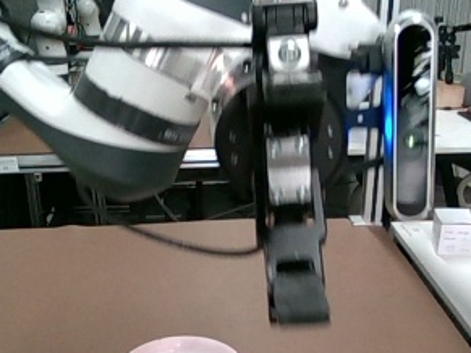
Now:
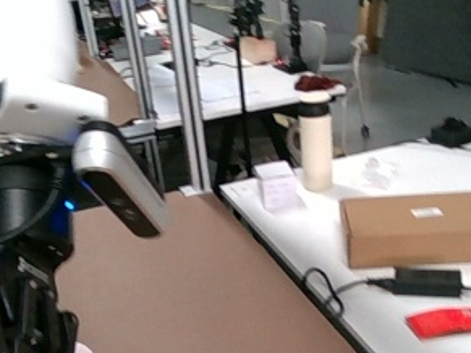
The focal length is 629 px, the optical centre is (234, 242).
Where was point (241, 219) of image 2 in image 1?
[410, 260]
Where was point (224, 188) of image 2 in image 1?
[394, 225]
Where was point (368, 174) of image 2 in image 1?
out of view
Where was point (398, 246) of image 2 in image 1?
out of view
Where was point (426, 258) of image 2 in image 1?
out of view
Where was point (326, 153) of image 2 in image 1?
out of view
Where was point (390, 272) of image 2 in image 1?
out of view
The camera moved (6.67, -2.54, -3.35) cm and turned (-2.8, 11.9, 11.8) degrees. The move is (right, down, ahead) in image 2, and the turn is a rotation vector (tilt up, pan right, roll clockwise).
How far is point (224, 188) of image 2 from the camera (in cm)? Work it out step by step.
In image 1: (394, 225)
Lens distortion: small
With the camera's turn undone = (394, 225) rotated by (2.8, -11.9, -11.8) degrees = (252, 177)
Parallax in x = 252 − 224 = 28 px
Pixels from centre = 252 − 234 = 18 px
Depth = (focal length × move right − pixels from centre × move ahead) / parallax = (629 × 6.67 − 18 × (-3.35)) / 28 = (4195.43 − (-60.3)) / 28 = 4255.73 / 28 = 152.0 cm
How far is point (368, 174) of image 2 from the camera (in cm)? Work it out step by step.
In image 1: out of view, so can't triangulate
Depth ≈ 149.2 cm
